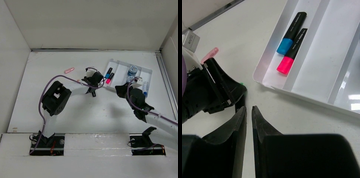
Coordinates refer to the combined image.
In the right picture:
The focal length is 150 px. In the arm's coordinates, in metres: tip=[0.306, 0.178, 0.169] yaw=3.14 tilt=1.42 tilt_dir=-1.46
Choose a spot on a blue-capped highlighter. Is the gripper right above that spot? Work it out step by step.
Blue-capped highlighter: at (289, 37)
Where the gripper would land: (302, 133)
Offset right in the picture ≈ 0.016 m (as if seen from straight overhead; perspective puts the point's pixel left of the landing spot)
Offset up in the picture ≈ 0.196 m
Picture right, in the arm's axes = (cos(yaw), sin(yaw)) = (cos(3.14), sin(3.14)) = (-1.000, 0.002)
Picture up, in the arm's axes = (-sin(yaw), cos(yaw)) = (-0.002, -1.000)
Move = offset right * picture right + offset up * picture up = 0.016 * (-1.000, 0.002) + 0.196 * (-0.002, -1.000) = (-0.016, -0.196) m
Target = tip + move = (0.306, 0.178) + (-0.016, -0.196) = (0.290, -0.018) m
Length of the move = sqrt((-0.016)^2 + (-0.196)^2) = 0.197 m
Lined up (within 0.02 m)? 0.197 >= 0.02, so no
